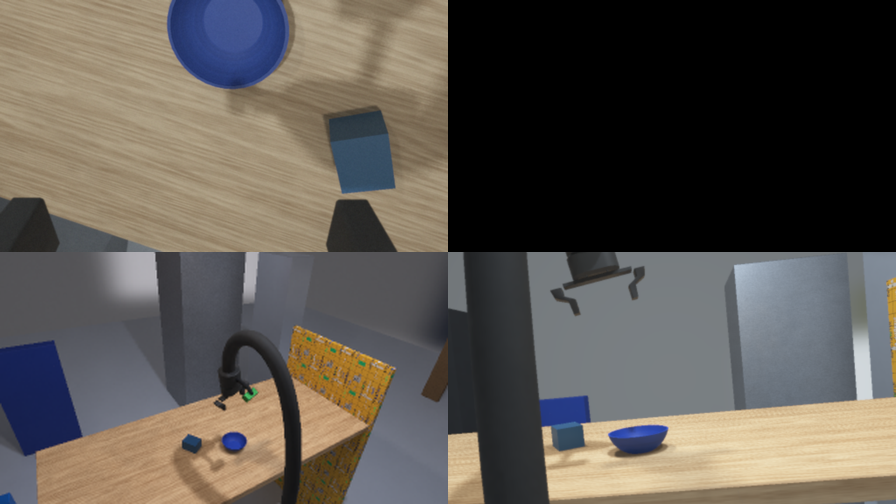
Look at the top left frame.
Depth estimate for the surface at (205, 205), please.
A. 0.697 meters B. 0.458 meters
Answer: B
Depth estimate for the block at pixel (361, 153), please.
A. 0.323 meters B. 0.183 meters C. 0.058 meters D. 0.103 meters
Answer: A
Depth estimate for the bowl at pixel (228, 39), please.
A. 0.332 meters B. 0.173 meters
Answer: A
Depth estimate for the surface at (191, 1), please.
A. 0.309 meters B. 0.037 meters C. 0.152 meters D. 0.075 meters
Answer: A
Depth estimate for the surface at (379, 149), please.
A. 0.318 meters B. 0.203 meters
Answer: A
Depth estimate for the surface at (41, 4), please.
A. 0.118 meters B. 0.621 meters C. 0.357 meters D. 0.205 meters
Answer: C
